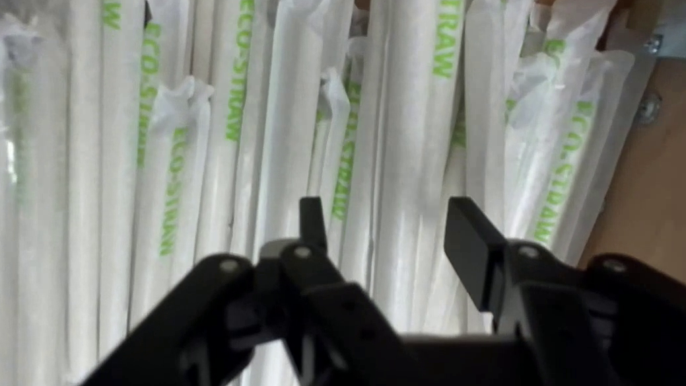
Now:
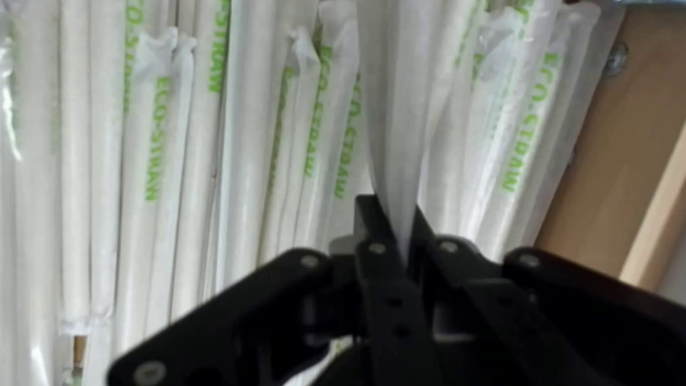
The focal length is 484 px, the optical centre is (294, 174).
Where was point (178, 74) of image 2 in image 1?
[195, 123]
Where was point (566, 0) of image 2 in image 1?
[597, 48]
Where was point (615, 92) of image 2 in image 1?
[653, 143]
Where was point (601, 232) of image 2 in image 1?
hidden
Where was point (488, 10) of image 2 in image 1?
[520, 55]
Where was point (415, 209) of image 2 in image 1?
moved
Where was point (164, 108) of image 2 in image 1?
[181, 159]
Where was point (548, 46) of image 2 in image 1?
[581, 94]
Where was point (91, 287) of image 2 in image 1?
[98, 347]
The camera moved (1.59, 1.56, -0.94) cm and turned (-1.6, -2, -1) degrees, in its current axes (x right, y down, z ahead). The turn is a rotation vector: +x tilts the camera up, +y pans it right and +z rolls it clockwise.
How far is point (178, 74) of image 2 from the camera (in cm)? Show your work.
In image 1: (195, 123)
Lens distortion: small
Without the rotation = (195, 123) rotated by (1.6, 2, 1) degrees = (213, 108)
Disparity in x = 213 - 178 = 35 px
Pixels from centre = 213 - 294 = -81 px
Depth = (focal length * move right - pixels from centre * move ahead) / disparity = (484 * 1.59 - (-81) * (-0.94)) / 35 = (769.56 - 76.14) / 35 = 693.42 / 35 = 19.8 cm
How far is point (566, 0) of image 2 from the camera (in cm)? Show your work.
In image 1: (597, 48)
Lens distortion: small
Without the rotation = (597, 48) rotated by (1.6, 2, 1) degrees = (626, 36)
Disparity in x = 626 - 566 = 60 px
Pixels from centre = 626 - 294 = 332 px
Depth = (focal length * move right - pixels from centre * move ahead) / disparity = (484 * 1.59 - 332 * (-0.94)) / 60 = (769.56 - (-312.08)) / 60 = 1081.64 / 60 = 18.0 cm
